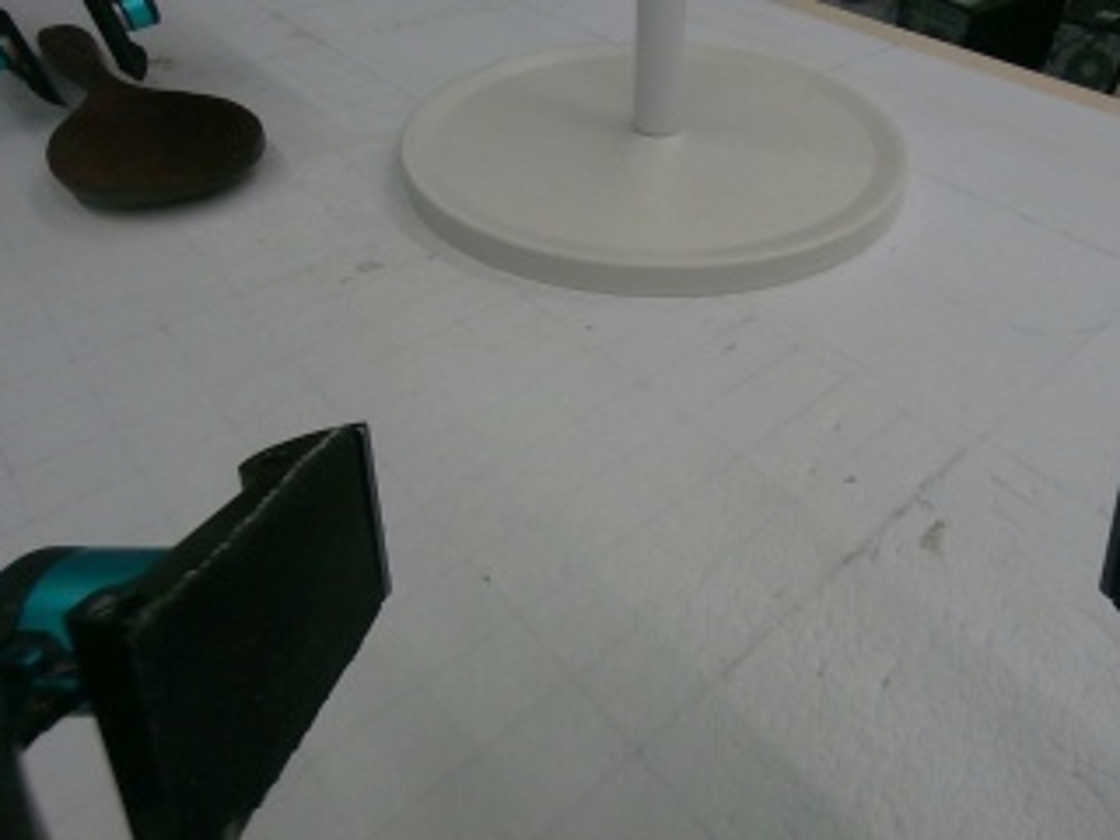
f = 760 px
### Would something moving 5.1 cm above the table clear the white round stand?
yep

